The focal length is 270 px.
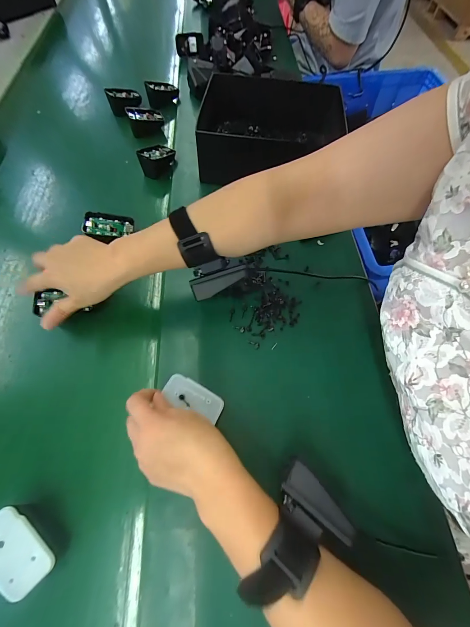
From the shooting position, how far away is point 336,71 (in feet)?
2.378

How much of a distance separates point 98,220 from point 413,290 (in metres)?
0.414

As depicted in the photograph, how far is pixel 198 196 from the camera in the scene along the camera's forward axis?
0.490 m

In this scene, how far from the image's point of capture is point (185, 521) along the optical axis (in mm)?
267

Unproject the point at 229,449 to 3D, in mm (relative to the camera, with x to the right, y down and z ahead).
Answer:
(-5, 119, 237)

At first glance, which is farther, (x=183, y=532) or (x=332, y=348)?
(x=332, y=348)

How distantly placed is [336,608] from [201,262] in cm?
30.0

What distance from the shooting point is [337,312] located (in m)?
0.380

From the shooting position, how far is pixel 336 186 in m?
0.239

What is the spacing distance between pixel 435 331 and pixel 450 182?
107 mm

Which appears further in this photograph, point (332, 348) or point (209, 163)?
point (209, 163)

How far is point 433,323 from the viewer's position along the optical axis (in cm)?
21.1

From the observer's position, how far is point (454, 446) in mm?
167

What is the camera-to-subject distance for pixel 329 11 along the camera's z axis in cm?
65.6

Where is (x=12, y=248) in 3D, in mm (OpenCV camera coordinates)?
(-913, -266, 1113)

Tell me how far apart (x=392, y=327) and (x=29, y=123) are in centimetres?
135.7

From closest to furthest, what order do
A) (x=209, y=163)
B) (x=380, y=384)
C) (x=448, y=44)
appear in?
(x=380, y=384), (x=209, y=163), (x=448, y=44)

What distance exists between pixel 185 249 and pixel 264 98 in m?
0.388

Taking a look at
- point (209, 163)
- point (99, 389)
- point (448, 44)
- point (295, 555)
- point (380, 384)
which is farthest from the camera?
point (448, 44)

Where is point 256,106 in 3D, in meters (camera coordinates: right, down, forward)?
(0.039, -0.372, 0.487)

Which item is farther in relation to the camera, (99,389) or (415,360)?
(99,389)

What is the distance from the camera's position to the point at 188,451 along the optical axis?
228 millimetres

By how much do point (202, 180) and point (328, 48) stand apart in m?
0.566
